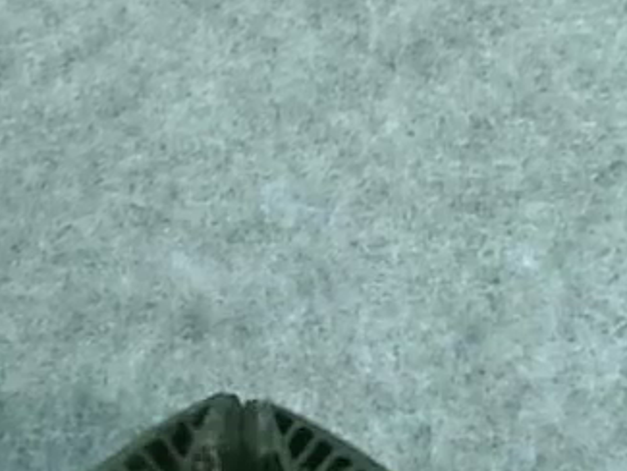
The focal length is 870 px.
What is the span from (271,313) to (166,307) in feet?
0.071

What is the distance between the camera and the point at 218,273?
0.183 meters

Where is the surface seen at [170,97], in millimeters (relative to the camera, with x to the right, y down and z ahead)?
(-33, -32, 200)

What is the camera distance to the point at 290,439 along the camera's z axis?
0.118 metres

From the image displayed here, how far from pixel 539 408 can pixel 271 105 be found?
0.088 meters

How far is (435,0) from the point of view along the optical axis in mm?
209

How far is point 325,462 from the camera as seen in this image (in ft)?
0.363

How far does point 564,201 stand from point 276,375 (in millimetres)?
72

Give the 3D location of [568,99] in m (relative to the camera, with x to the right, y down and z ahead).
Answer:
(0.058, -0.031, 0.198)

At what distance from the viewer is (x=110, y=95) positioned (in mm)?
200

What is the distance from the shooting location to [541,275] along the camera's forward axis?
18.2 cm

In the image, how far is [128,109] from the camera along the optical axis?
19.8 centimetres

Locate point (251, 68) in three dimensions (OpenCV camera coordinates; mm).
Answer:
(-14, -39, 202)

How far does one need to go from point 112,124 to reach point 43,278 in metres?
0.039

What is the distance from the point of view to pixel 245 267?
18.4 cm

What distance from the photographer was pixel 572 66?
202mm

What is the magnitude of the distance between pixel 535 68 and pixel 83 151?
0.105 m

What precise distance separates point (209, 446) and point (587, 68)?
13.2 centimetres
